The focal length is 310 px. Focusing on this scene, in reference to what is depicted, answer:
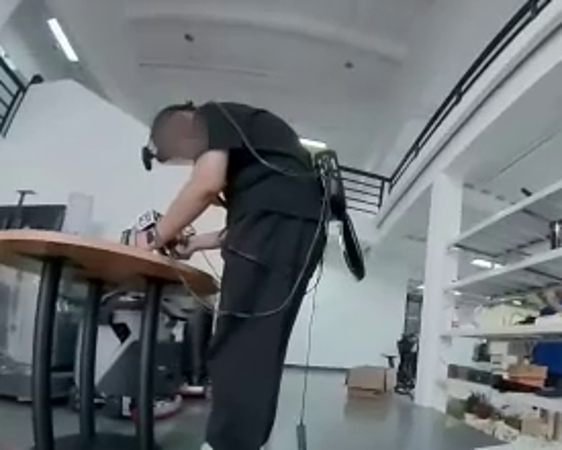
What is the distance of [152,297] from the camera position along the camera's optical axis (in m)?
1.332

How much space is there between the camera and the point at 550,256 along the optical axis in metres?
1.288

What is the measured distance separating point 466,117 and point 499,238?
121.0cm

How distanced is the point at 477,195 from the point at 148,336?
12.047 ft

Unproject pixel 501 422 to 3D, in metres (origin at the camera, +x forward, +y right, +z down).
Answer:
(1.622, 1.646, 1.481)

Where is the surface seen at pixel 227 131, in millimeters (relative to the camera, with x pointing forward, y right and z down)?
(1178, -187, -317)

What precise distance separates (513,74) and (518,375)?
2.354 meters

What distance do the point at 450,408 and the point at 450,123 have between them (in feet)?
9.112

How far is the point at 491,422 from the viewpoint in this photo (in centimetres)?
170.4

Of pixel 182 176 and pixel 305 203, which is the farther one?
pixel 182 176

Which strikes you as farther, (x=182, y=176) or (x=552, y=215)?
(x=182, y=176)

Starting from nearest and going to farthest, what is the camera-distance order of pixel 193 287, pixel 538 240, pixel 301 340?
pixel 193 287 → pixel 538 240 → pixel 301 340

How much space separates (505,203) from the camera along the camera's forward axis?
3.389 metres

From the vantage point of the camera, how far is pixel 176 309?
222.1 cm

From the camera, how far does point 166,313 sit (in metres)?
1.983

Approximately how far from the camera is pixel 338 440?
1381mm

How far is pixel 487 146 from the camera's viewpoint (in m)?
2.435

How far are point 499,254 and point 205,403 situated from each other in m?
2.946

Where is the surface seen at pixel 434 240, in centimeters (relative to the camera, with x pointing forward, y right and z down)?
(283.7, 145.5, 8.0)

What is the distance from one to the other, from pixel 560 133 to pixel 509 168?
763mm

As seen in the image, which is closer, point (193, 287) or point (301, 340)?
point (193, 287)

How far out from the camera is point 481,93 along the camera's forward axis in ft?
7.593

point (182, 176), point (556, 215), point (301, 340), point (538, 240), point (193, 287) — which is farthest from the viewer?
point (301, 340)
